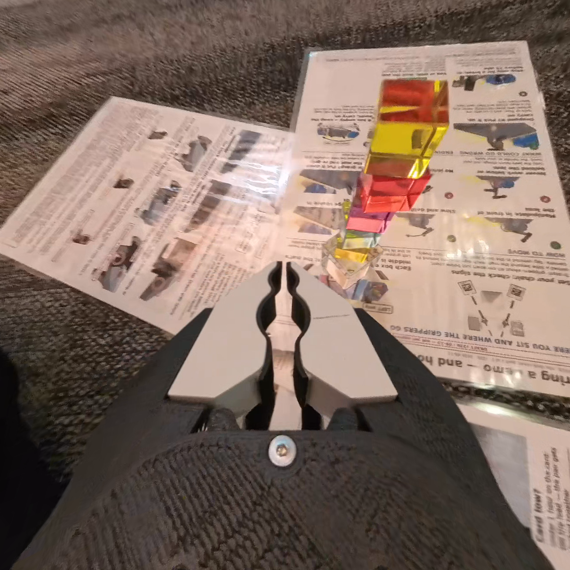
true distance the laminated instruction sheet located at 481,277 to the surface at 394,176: 18 cm
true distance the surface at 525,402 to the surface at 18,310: 50 cm
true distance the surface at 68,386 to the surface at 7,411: 5 cm
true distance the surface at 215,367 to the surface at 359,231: 13 cm
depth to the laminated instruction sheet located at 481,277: 22 cm
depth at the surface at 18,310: 27 cm
